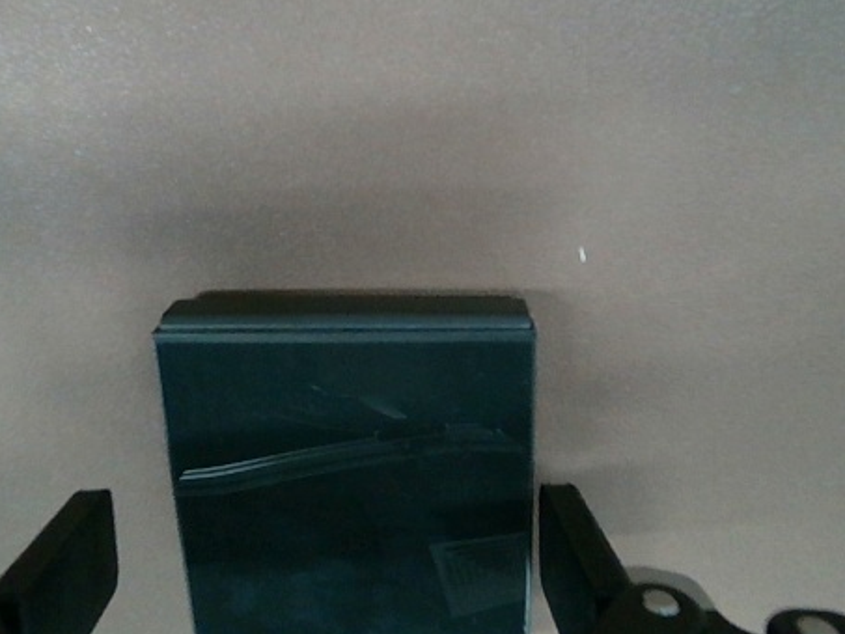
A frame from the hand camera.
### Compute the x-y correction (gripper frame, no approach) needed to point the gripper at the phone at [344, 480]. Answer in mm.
5 right, 16 up

